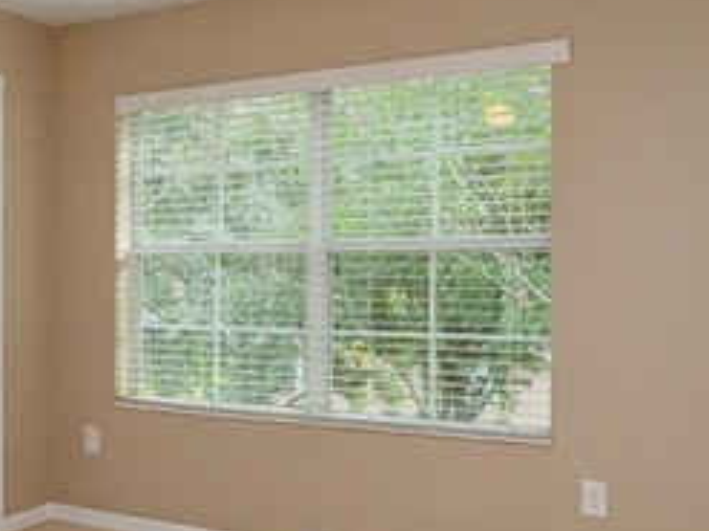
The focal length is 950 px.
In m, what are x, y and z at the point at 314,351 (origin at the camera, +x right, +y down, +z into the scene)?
(-0.18, 0.37, 4.06)

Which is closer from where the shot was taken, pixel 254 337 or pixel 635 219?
pixel 635 219

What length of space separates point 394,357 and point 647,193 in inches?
44.0

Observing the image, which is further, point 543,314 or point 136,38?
point 136,38

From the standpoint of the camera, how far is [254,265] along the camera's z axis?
13.9ft

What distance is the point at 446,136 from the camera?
385 cm

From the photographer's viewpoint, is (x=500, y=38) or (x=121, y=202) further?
(x=121, y=202)

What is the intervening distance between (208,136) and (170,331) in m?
0.92

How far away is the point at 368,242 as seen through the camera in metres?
3.96

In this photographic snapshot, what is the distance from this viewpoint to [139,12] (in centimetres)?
443

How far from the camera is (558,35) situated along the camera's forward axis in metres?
3.65

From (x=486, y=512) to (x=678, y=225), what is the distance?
1.24m

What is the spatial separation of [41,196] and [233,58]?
1.20 meters

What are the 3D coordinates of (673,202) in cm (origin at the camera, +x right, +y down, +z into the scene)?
(106, -20, 347)

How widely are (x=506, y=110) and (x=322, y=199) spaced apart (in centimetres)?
82

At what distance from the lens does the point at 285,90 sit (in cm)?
409

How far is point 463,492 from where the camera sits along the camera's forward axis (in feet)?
12.2

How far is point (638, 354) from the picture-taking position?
348 centimetres

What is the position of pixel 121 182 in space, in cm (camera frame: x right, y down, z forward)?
(-112, -40, 447)

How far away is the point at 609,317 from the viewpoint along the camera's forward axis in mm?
3532

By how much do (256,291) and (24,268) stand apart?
1.18 metres
